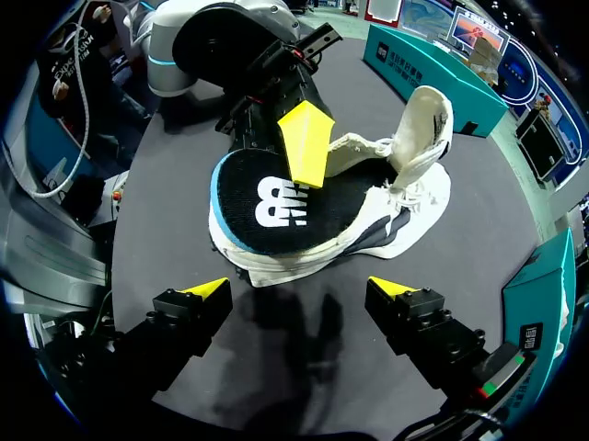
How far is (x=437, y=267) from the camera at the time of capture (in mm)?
203

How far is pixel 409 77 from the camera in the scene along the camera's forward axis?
309 mm

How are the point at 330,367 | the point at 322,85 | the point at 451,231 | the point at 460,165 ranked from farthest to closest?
1. the point at 322,85
2. the point at 460,165
3. the point at 451,231
4. the point at 330,367

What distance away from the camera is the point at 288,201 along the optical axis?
3.59 inches

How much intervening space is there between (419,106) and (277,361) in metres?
0.264

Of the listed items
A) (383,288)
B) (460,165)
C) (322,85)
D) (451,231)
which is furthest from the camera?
(322,85)

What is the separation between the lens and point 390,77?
37.6 centimetres

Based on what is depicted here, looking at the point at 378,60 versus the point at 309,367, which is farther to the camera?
the point at 378,60

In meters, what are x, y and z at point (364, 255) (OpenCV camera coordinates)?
(0.076, 0.051, 0.212)

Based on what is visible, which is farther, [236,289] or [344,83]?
[344,83]

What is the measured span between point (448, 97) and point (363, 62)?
356 millimetres

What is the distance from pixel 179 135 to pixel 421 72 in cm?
50.4

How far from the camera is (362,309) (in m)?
0.186

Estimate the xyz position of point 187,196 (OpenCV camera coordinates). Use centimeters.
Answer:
(-15.7, -2.2, 24.1)

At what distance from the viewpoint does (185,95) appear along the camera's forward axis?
14.32 inches

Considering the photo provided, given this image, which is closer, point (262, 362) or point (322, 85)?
point (262, 362)

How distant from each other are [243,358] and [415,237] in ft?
0.767

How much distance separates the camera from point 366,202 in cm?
12.1

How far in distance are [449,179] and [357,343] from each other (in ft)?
0.765

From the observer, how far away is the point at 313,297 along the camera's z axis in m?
0.193

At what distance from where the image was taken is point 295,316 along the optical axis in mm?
183

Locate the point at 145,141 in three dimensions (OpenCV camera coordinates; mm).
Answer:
(-320, -146, 295)

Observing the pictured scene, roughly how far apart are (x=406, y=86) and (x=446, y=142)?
396mm
